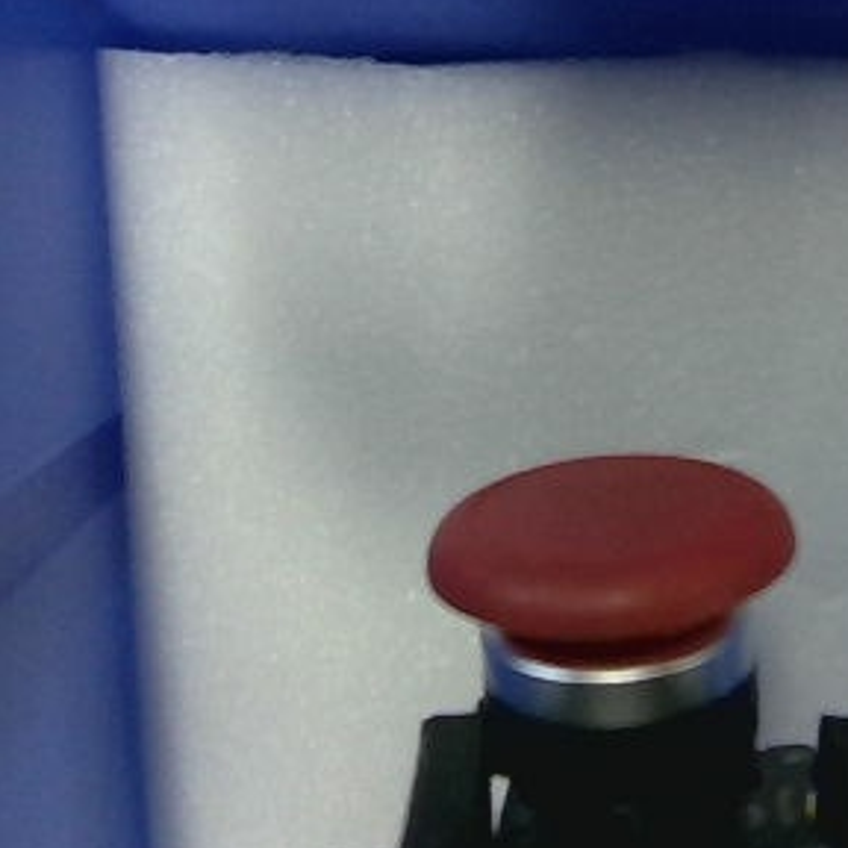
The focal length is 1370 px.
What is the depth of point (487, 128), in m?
0.189
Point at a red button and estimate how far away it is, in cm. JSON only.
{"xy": [608, 563], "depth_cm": 14.3}
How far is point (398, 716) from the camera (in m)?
0.206
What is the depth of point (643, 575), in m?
0.141
